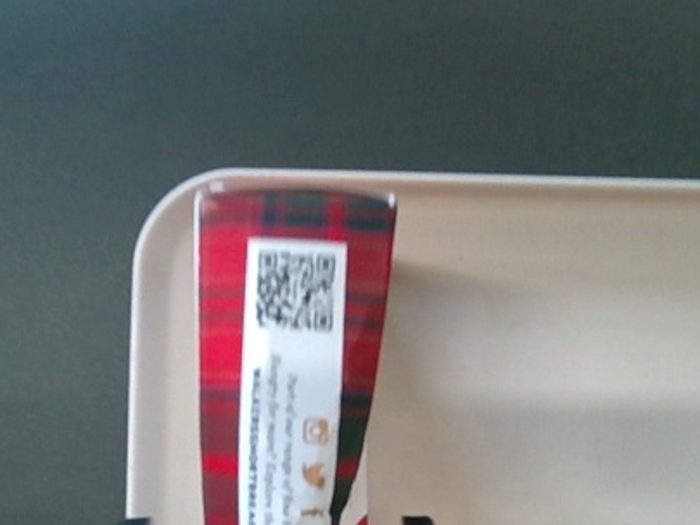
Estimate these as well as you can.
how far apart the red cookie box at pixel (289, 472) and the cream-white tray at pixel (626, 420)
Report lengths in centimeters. Around 15.8 cm.
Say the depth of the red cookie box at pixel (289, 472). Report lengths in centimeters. Around 12.1 cm.
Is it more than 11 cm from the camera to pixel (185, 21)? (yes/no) Yes.
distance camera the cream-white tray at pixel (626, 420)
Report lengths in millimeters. Around 236 mm.
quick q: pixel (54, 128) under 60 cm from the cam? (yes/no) Yes.
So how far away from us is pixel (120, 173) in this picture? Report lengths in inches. Around 9.5 in.
